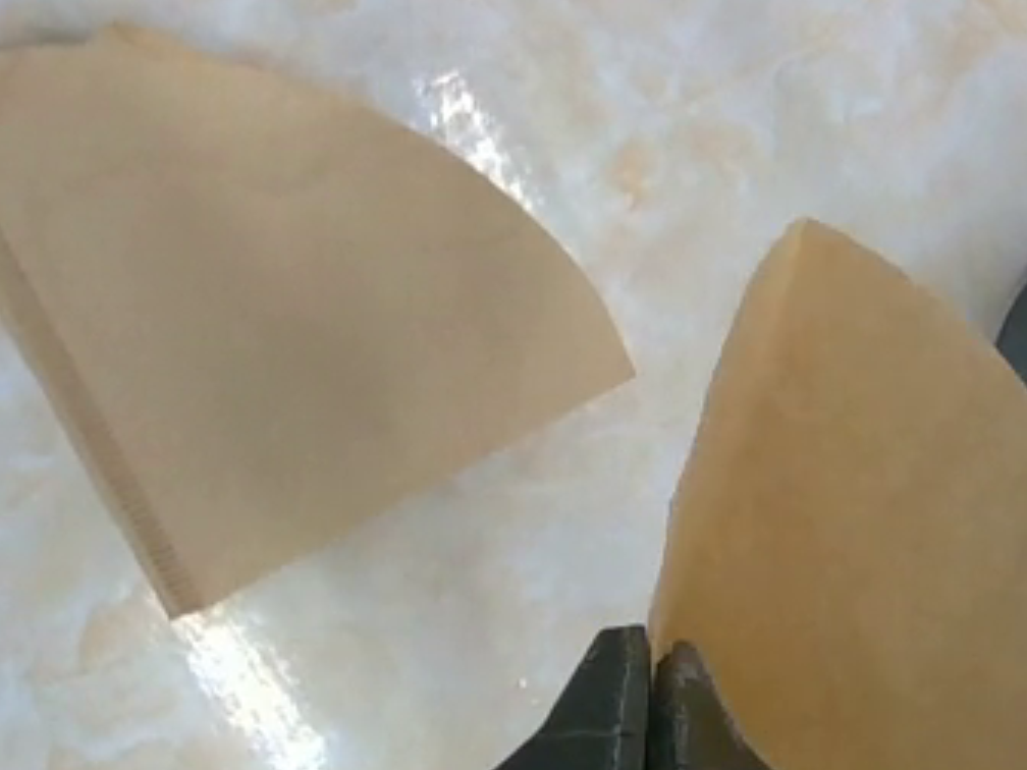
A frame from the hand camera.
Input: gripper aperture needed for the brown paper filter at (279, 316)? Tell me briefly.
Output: About 9.1 cm across.
